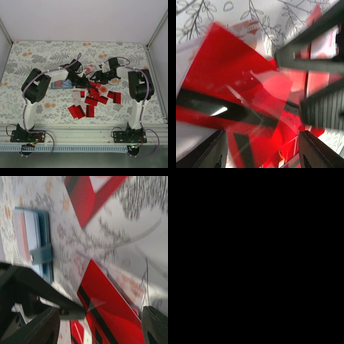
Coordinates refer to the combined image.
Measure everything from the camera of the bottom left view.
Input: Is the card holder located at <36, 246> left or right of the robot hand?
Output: The card holder located at <36, 246>? left.
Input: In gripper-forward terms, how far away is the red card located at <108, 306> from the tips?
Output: Roughly 26 millimetres.
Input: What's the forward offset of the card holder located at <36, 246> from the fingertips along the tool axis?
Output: 127 millimetres in the pointing direction.
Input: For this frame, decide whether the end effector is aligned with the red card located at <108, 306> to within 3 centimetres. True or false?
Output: true
